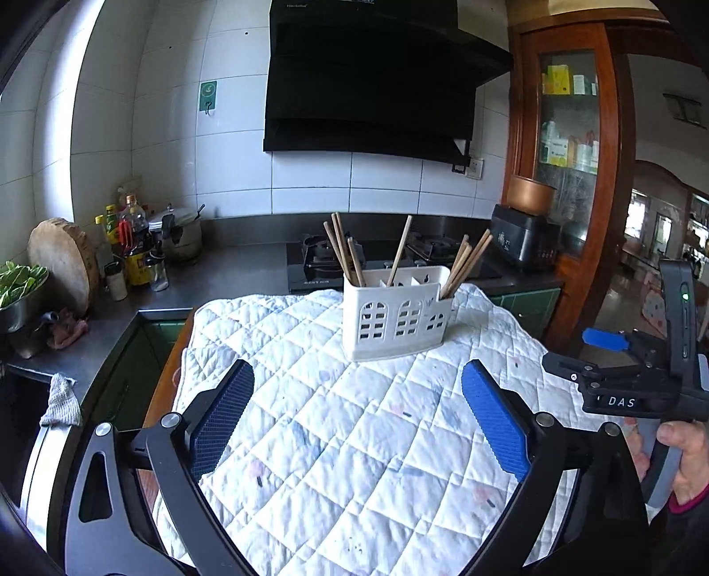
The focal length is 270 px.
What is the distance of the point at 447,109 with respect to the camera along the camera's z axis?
942mm

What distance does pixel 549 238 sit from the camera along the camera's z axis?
0.897 m

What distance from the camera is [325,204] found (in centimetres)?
111.1

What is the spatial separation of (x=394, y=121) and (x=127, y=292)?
1134mm

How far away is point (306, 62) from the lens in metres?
0.737

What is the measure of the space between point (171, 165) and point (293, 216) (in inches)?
23.22

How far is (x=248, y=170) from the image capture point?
3.158 ft

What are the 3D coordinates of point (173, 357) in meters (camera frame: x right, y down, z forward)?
(-0.349, 0.134, 0.422)

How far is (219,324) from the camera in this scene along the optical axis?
1.702ft

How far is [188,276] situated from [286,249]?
389 mm

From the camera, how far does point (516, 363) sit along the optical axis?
450 mm

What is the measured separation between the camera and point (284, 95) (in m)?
0.787

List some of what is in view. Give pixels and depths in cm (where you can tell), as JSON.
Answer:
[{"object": "wall hook", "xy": [207, 95], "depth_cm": 76.7}, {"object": "steel counter", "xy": [235, 275], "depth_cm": 78.9}, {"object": "black range hood", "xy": [377, 89], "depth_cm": 84.8}, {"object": "wooden glass-door cabinet", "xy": [572, 133]}]

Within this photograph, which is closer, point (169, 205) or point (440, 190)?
point (169, 205)

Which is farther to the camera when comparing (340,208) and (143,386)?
(340,208)

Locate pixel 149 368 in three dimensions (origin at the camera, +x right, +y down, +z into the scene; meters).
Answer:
(-0.592, 0.234, 0.588)

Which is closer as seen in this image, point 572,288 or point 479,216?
point 572,288

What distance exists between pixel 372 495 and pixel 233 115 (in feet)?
3.933
